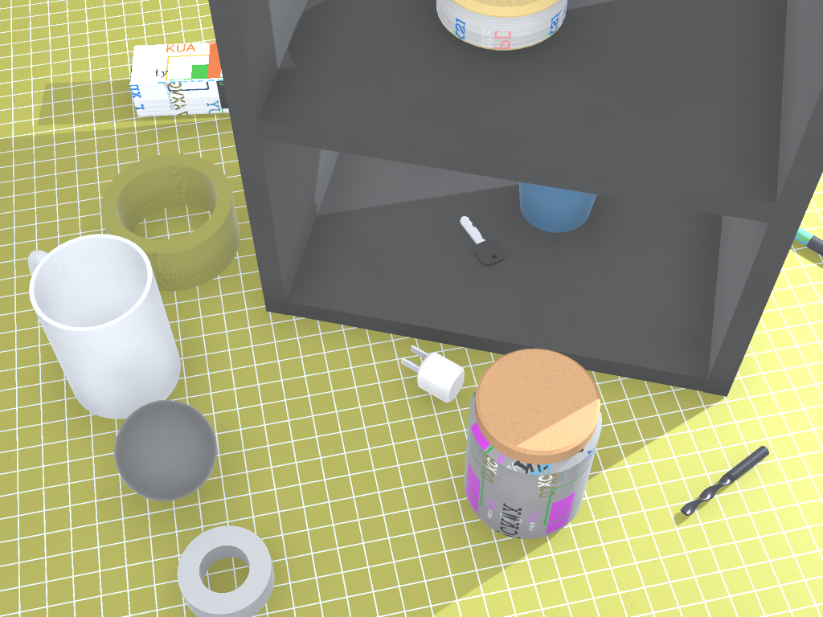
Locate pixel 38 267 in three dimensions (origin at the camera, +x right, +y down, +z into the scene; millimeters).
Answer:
(-245, -27, 746)

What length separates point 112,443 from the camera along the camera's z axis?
0.80 metres

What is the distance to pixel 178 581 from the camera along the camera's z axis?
715 mm

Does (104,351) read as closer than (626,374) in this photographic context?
Yes

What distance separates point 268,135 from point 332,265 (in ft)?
0.60

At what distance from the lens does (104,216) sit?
0.85m

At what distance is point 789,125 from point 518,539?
31.2cm

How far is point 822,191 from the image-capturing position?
0.93m

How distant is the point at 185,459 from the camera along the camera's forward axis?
0.73m

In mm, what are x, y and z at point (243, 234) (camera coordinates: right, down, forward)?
(-134, -58, 904)

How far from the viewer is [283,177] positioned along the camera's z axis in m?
0.78

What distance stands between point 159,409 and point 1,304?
208mm

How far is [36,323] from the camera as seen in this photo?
855mm

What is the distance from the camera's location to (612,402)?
0.81m

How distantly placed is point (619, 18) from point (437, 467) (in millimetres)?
324

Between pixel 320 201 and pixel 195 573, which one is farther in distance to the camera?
pixel 320 201

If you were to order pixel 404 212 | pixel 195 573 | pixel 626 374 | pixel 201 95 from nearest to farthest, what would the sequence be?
1. pixel 195 573
2. pixel 626 374
3. pixel 404 212
4. pixel 201 95
